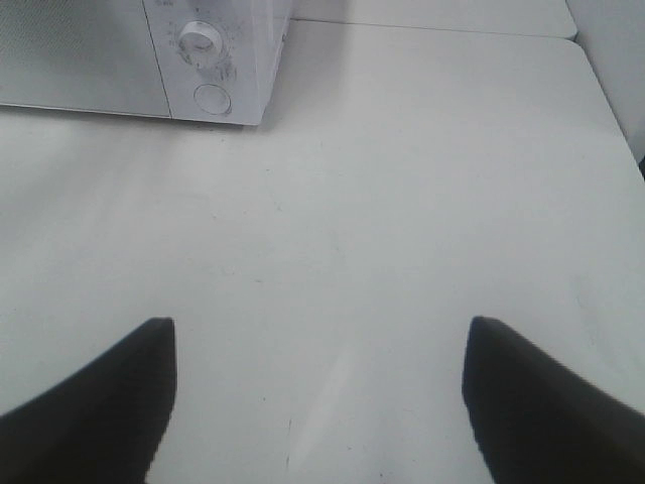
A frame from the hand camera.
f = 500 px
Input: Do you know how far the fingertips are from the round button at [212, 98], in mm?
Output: 421 millimetres
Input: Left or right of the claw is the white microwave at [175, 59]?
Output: left
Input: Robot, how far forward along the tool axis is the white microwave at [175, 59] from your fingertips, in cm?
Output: 39.1 centimetres
